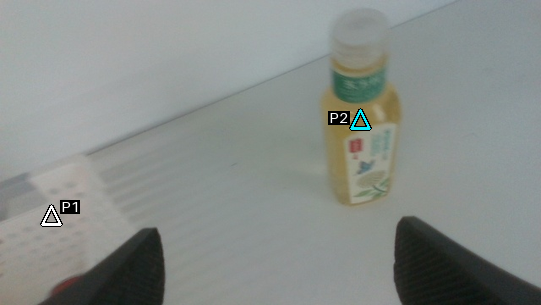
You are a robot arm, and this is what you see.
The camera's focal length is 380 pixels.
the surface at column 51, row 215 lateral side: left
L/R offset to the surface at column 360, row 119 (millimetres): 65 right
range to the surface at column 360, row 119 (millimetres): 295
